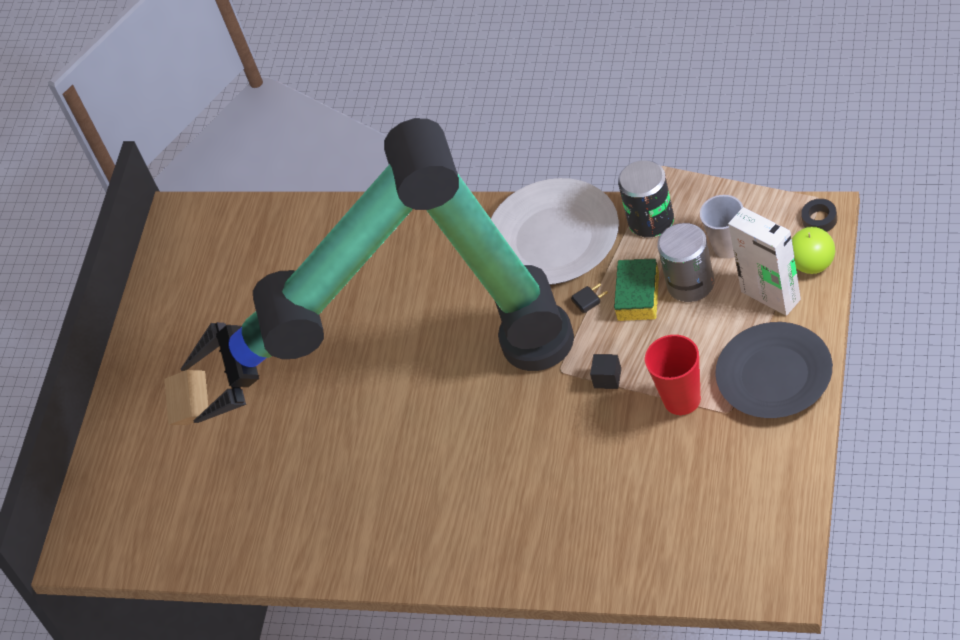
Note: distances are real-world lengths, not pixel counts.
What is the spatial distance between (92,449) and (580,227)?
2.772 feet

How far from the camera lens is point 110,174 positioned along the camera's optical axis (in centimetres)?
432.6

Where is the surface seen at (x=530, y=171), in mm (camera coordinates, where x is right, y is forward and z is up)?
(110, 4891, 323)

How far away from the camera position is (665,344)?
328.7 centimetres

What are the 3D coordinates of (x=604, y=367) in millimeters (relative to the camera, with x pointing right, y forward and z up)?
(186, 3359, -71)

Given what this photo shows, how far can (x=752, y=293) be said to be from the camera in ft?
11.20

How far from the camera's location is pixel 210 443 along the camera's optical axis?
3.48 metres

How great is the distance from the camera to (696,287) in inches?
134.33

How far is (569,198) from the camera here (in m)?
3.61

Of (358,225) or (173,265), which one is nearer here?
(358,225)

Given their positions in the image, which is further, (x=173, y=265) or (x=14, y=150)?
(x=14, y=150)

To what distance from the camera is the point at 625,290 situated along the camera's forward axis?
135.36 inches

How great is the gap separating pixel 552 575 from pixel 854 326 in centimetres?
146.0

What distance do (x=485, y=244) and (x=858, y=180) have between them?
1687mm

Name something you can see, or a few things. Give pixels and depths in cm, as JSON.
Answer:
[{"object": "charger", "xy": [587, 298], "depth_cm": 347.0}]

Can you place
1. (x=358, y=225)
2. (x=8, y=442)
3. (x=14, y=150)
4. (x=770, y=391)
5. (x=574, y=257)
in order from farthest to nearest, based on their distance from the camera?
1. (x=14, y=150)
2. (x=8, y=442)
3. (x=574, y=257)
4. (x=770, y=391)
5. (x=358, y=225)

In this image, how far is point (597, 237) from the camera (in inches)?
139.74

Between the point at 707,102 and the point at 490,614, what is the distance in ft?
6.46
